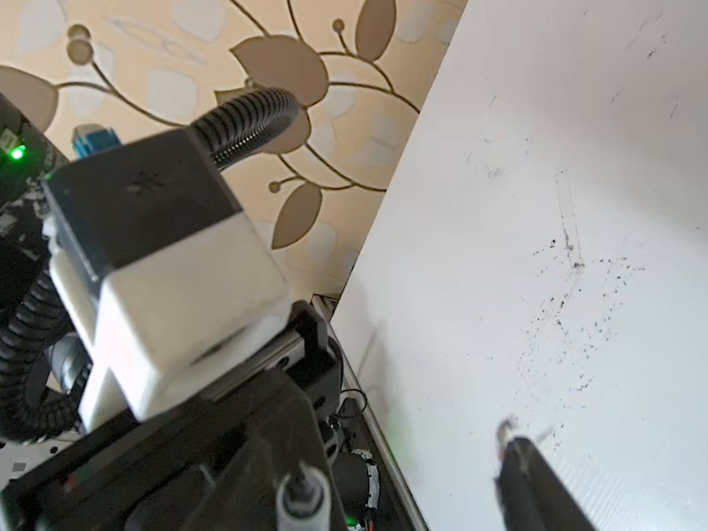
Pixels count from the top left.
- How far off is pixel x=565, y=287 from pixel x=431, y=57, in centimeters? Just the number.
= 44.5
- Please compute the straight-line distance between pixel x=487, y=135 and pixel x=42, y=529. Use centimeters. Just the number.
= 47.6
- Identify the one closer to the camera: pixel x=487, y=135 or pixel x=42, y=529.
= pixel x=42, y=529
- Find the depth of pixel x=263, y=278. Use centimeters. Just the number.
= 10.0
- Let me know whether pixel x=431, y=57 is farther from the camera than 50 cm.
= Yep.
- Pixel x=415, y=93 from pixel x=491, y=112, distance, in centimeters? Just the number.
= 23.1
